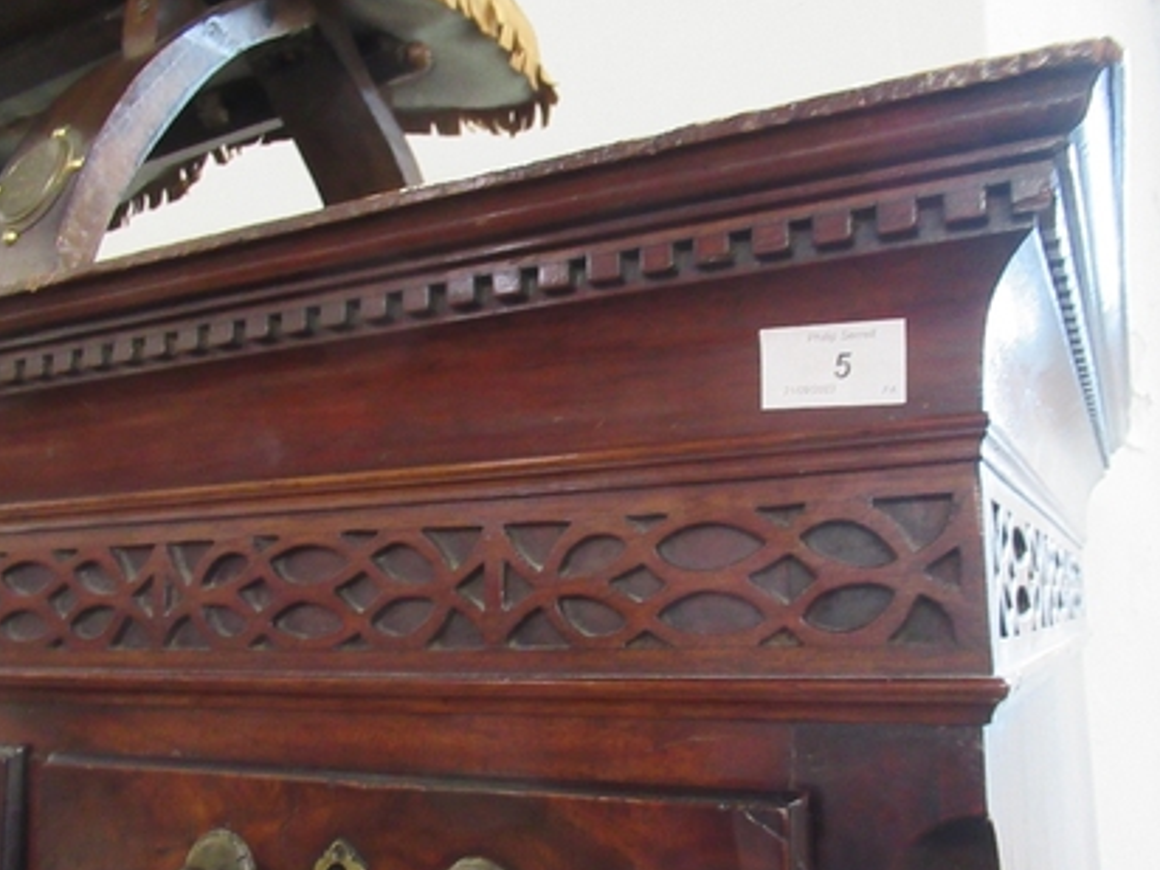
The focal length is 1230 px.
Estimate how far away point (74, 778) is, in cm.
52.5
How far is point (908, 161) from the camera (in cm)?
39.5
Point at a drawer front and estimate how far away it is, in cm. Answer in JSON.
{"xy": [558, 854], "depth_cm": 43.1}
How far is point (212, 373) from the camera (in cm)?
51.8
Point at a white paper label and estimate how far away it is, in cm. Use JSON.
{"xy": [834, 364], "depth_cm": 41.5}
